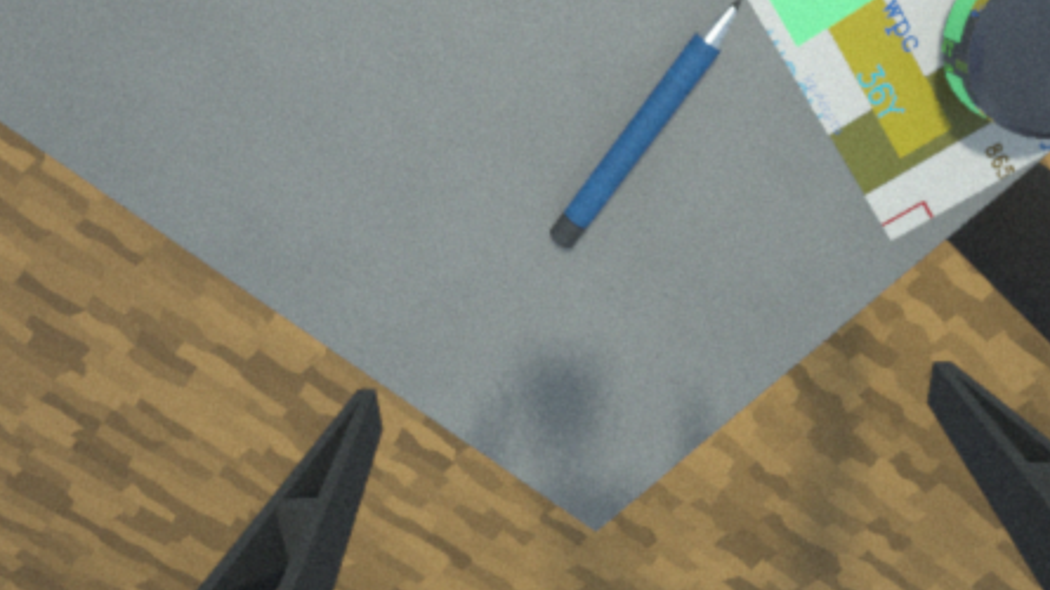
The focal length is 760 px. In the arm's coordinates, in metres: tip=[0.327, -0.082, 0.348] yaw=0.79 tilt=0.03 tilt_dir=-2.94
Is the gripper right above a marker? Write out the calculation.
Marker: pixel (642, 128)
Spot straight below the gripper: (613, 62)
Offset right in the picture ≈ 0.012 m
Offset up in the picture ≈ -0.029 m
Picture right, in the arm's axes = (cos(yaw), sin(yaw)) = (cos(0.79), sin(0.79)) = (0.704, 0.710)
Picture up, in the arm's axes = (-sin(yaw), cos(yaw)) = (-0.710, 0.704)
Move = offset right × picture right + offset up × picture up = 0.012 × (0.704, 0.710) + (-0.029) × (-0.710, 0.704) = (0.029, -0.012) m
New position = tip + move = (0.327, -0.082) + (0.029, -0.012) = (0.356, -0.094) m
Distance to move = √(0.029² + (-0.012)²) = 0.031 m
Lined up (within 0.02 m)? 0.031 ≥ 0.02, so no
